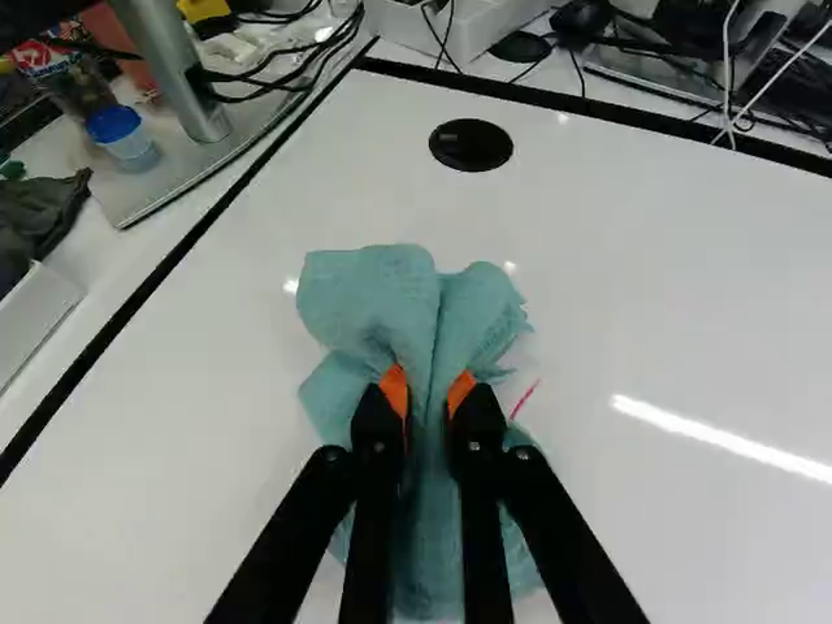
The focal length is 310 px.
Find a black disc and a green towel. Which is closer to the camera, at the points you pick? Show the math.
Black disc: pixel (463, 143), depth ≈ 31.2 cm
Green towel: pixel (437, 334), depth ≈ 16.0 cm
Comparison: 16.0 < 31.2
Closer to the camera: green towel
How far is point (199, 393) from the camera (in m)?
0.209
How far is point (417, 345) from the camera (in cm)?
15.2
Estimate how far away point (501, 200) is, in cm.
27.5
